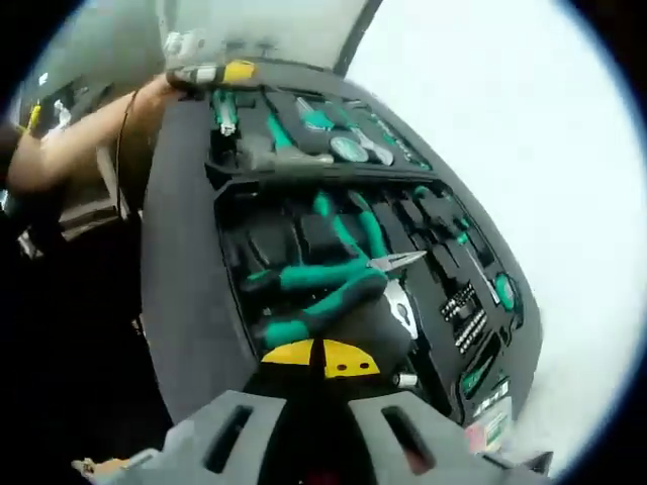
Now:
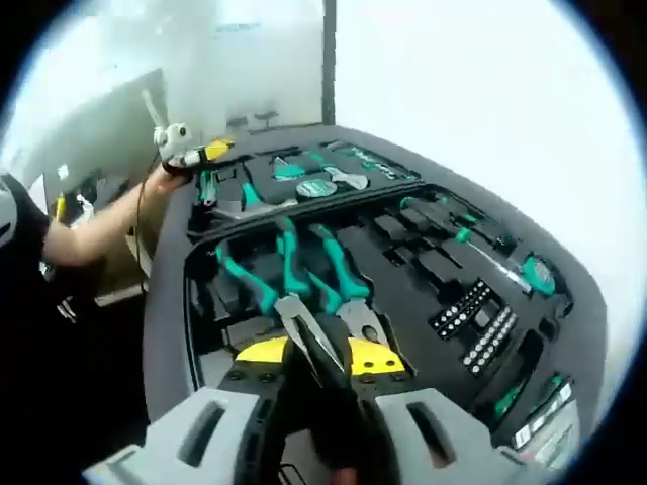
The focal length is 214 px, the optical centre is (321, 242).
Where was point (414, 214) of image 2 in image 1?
[429, 207]
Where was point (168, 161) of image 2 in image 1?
[175, 72]
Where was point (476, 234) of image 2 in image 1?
[469, 241]
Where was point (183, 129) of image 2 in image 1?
[202, 41]
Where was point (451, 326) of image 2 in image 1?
[451, 315]
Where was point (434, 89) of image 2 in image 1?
[463, 92]
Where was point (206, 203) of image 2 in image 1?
[224, 130]
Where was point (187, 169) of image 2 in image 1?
[195, 85]
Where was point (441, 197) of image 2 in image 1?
[445, 195]
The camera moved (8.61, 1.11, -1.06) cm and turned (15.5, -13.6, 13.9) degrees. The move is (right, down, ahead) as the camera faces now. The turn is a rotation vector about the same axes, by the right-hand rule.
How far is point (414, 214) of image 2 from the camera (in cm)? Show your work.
Match in image 1: (429, 207)
Lens distortion: too large to triangulate
Depth by eye ≈ 24.6 cm
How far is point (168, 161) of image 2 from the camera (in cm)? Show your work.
Match in image 1: (175, 72)
Lens distortion: too large to triangulate
Depth by eye ≈ 34.9 cm
